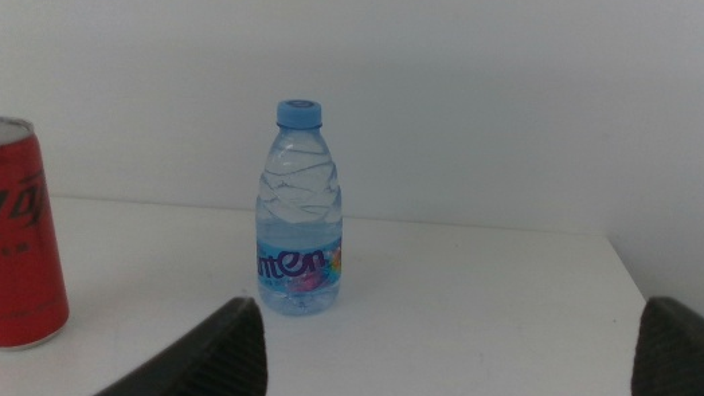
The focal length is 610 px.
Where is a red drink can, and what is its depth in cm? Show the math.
Location: (30, 309)
Opposite edges: (28, 122), (28, 347)
Span in pixels = 347 - 122 = 225 px
Physical span ≈ 15.2 cm
Distance from the camera = focal length * physical span / span in pixels = 610 * 15.2 / 225 = 41.2 cm
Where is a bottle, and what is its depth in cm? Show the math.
Location: (298, 207)
Opposite edges: (294, 101), (302, 314)
Span in pixels = sqrt((302 - 294)^2 + (314 - 101)^2) = 213 px
Physical span ≈ 16.4 cm
Distance from the camera = focal length * physical span / span in pixels = 610 * 16.4 / 213 = 47.0 cm
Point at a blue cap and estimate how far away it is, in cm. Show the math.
Location: (298, 113)
Opposite edges: (277, 114), (320, 114)
Span in pixels = 320 - 277 = 43 px
Physical span ≈ 3.1 cm
Distance from the camera = focal length * physical span / span in pixels = 610 * 3.1 / 43 = 44.0 cm
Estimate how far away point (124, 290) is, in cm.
48.7
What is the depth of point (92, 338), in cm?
42.5
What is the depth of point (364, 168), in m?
0.65
